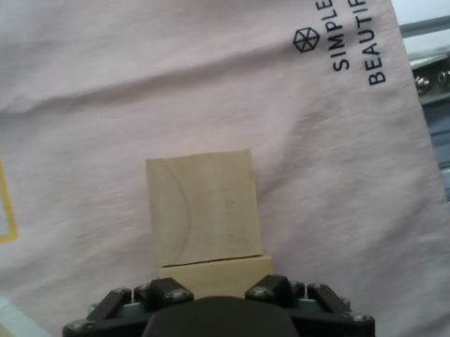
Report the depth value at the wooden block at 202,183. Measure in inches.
9.2 in, roughly.
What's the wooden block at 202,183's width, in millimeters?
58 mm wide.
